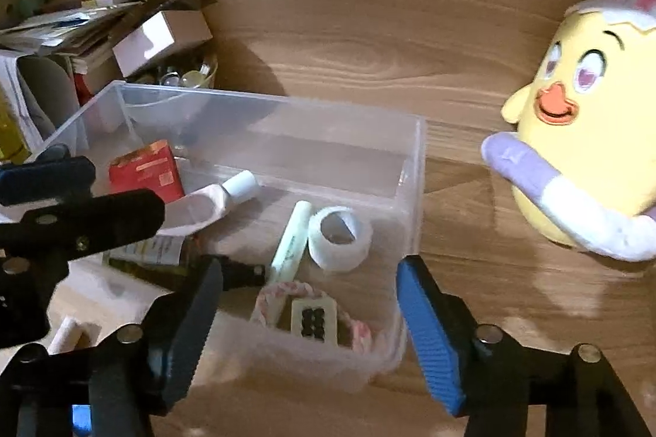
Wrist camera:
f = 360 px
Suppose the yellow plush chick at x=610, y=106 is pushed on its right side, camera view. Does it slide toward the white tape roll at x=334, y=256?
Yes
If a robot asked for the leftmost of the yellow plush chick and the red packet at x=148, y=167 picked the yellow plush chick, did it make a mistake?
Yes
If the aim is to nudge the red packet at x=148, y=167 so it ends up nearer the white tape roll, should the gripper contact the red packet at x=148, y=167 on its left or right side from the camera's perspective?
Left
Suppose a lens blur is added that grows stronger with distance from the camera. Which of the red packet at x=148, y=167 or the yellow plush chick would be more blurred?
The red packet
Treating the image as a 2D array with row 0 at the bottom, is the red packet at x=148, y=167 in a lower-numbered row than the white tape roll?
No
